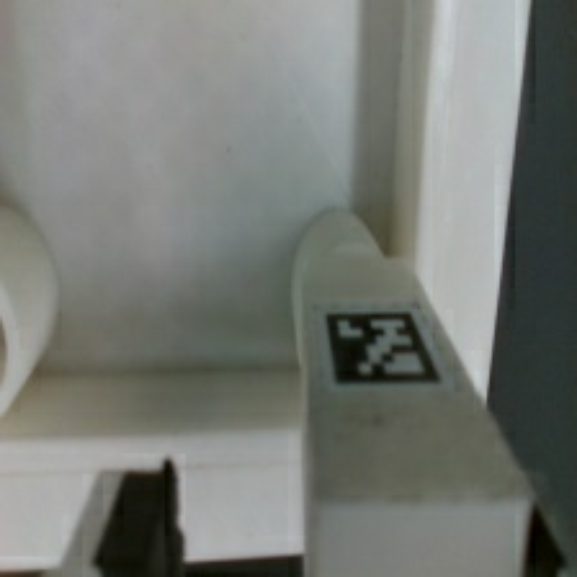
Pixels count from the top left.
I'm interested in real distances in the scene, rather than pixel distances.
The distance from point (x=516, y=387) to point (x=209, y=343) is 12.3 cm.
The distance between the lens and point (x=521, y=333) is 16.2 cm.
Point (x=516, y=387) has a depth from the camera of 16.6 cm.
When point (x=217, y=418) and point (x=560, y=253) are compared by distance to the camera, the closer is point (x=217, y=418).
